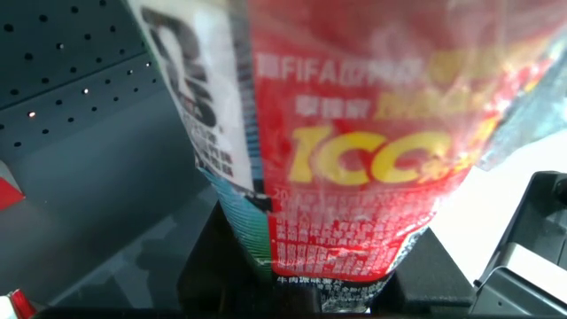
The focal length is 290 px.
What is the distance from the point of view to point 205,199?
28.7 cm

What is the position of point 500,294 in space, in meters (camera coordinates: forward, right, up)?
(0.397, 0.301, -0.183)

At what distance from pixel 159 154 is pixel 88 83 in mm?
99

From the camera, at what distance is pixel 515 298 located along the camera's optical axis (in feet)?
1.274

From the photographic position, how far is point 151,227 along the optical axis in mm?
262

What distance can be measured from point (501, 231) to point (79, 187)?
592 millimetres

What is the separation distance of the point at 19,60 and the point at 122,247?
7.15 inches

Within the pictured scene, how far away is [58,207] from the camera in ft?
0.844

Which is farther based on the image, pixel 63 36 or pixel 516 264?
pixel 516 264

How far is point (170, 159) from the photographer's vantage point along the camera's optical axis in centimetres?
30.8

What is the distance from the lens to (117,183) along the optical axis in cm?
28.1

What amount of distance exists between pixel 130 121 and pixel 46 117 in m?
0.075

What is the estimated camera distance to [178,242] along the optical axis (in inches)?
10.15

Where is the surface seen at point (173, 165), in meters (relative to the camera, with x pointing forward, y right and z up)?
(0.304, -0.116, -0.003)

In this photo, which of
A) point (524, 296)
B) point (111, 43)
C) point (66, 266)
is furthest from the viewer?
point (524, 296)

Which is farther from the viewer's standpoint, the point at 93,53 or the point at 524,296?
the point at 524,296

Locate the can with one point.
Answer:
[355, 151]

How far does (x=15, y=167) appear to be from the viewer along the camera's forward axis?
27.2 cm
